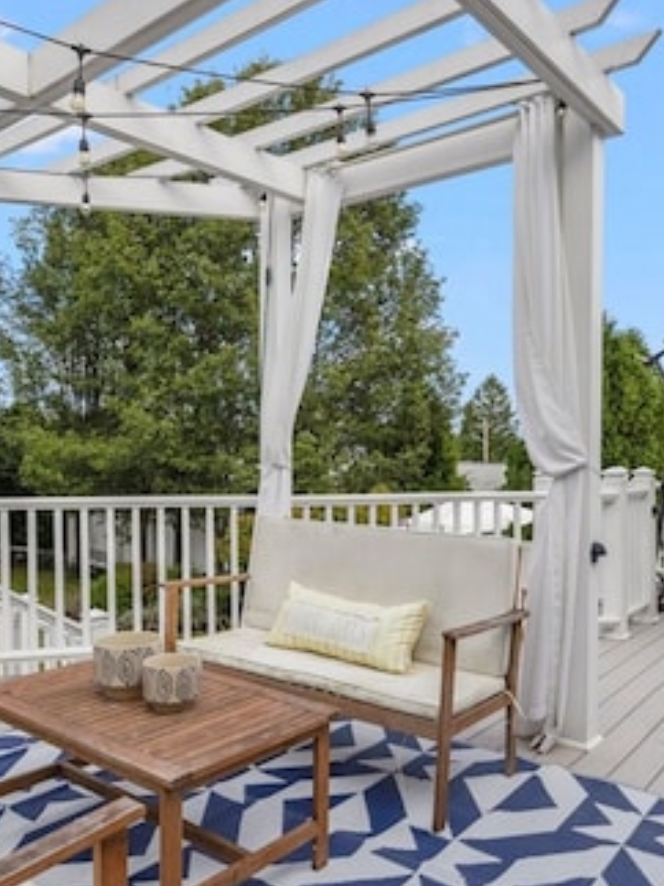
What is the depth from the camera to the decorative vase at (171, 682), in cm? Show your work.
Opposite edges: (170, 651), (170, 713)
Actual span across the line of sight ≈ 17.9 cm
Span in pixels = 713 - 651 = 62 px
Focal length ≈ 810 px
Depth = focal length * actual span / span in pixels = 810 * 17.9 / 62 = 233.9 cm
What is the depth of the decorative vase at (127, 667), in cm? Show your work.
Opposite edges: (92, 649), (162, 649)
Actual span across the line of sight ≈ 21.6 cm
Span in pixels = 162 - 92 = 70 px
Depth = focal length * actual span / span in pixels = 810 * 21.6 / 70 = 249.9 cm
